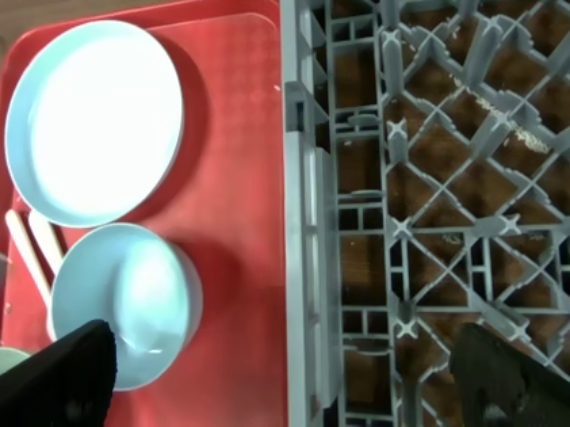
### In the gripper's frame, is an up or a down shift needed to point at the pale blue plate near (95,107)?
down

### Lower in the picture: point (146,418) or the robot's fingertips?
point (146,418)

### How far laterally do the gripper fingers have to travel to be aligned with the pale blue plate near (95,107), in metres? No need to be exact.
left by 0.17

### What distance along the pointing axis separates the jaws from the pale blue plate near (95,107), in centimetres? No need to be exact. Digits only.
32

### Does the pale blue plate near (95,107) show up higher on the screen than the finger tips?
yes

